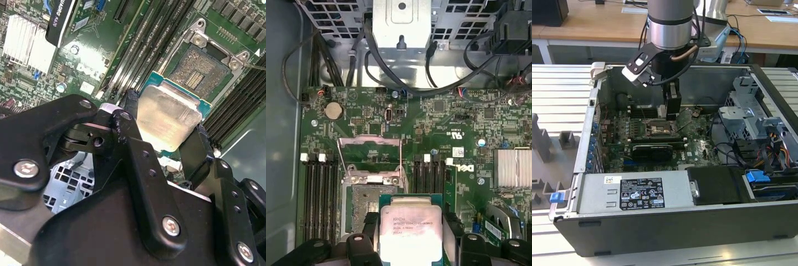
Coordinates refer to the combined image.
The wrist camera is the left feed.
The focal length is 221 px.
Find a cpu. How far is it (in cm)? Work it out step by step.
Pixel: (167, 113)
Edges: (138, 101), (191, 131)
Span in the image = sqrt((191 - 138)^2 + (131 - 101)^2) = 61 px
True span ≈ 4.1 cm
Depth = focal length * true span / span in the image = 221 * 4.1 / 61 = 14.9 cm
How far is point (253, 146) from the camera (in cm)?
24.7
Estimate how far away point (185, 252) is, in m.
0.064
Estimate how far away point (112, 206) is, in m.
0.067
